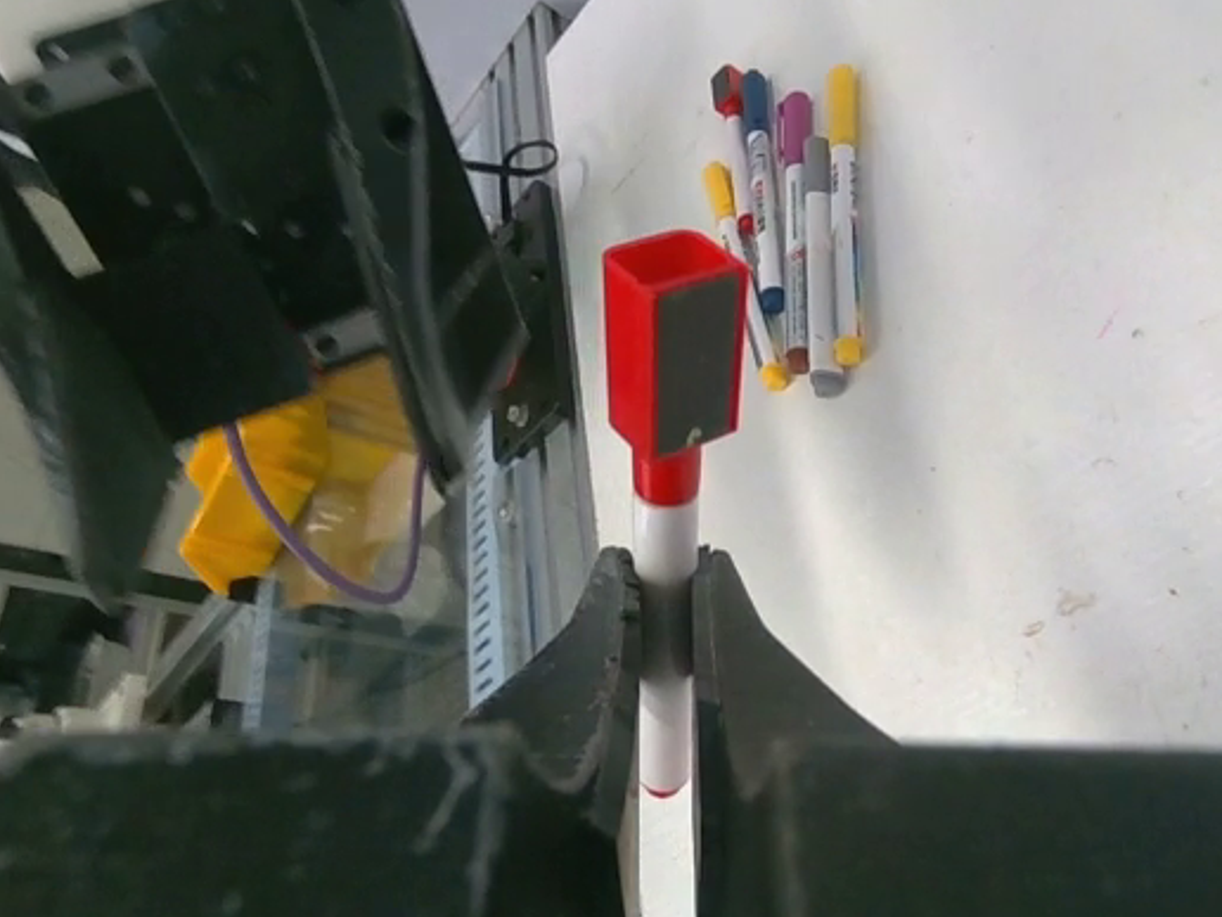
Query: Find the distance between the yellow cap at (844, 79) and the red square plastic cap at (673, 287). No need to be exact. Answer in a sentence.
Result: The distance separating the yellow cap at (844, 79) and the red square plastic cap at (673, 287) is roughly 33 cm.
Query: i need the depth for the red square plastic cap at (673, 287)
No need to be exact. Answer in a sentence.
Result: The red square plastic cap at (673, 287) lies at roughly 10 cm from the camera.
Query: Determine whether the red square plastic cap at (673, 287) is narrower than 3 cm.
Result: yep
